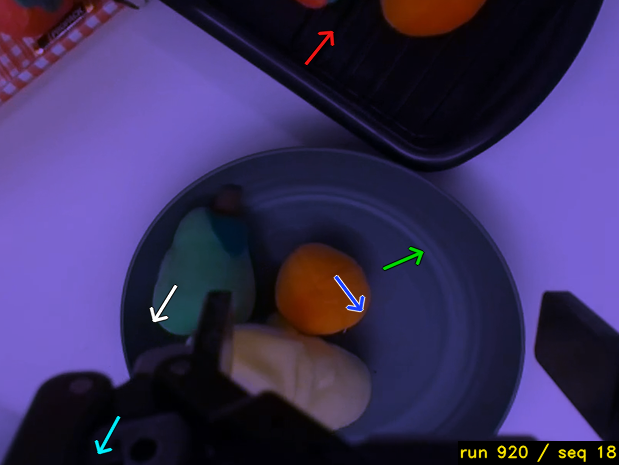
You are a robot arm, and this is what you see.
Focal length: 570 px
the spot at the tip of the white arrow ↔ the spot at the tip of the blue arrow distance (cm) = 13.9
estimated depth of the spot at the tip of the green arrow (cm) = 35.2
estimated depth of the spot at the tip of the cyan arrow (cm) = 9.6
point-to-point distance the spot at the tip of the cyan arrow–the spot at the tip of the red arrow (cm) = 28.0
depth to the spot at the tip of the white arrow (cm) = 37.2
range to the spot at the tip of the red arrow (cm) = 32.6
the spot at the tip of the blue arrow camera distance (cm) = 33.2
